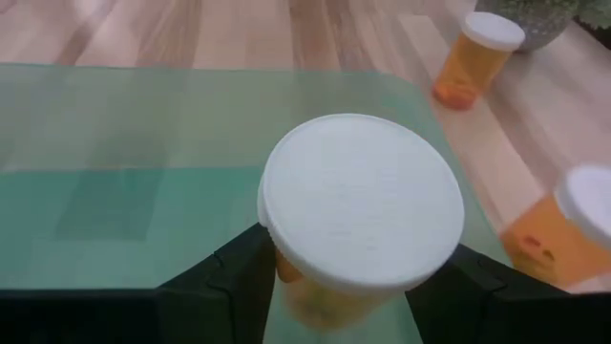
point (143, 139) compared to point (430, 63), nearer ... point (143, 139)
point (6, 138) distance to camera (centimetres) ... 19.3
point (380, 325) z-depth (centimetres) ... 15.3
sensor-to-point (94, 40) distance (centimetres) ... 27.0
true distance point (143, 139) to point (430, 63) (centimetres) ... 27.3
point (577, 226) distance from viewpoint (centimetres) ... 13.0
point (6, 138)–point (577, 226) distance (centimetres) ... 31.3
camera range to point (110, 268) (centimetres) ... 15.3
